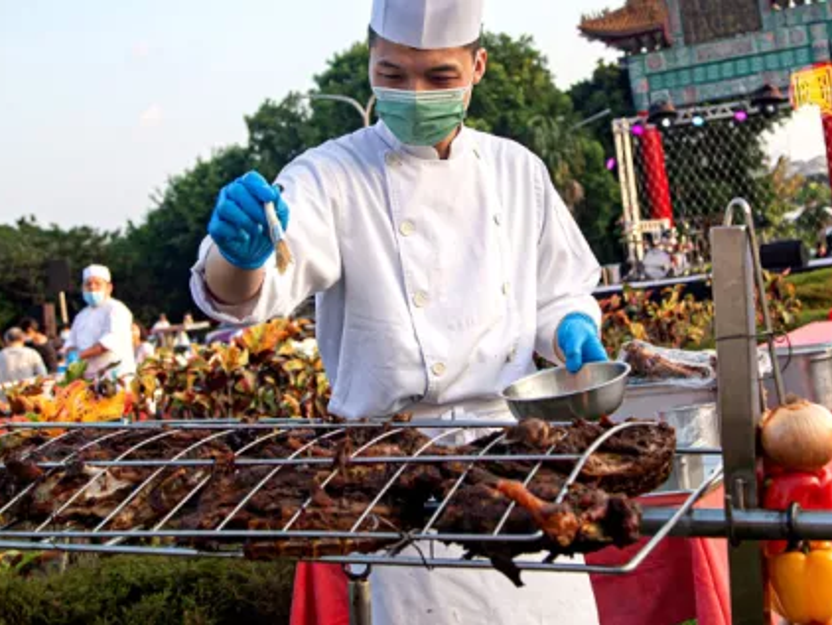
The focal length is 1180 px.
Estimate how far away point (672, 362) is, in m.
3.900
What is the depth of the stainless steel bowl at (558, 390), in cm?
221.3
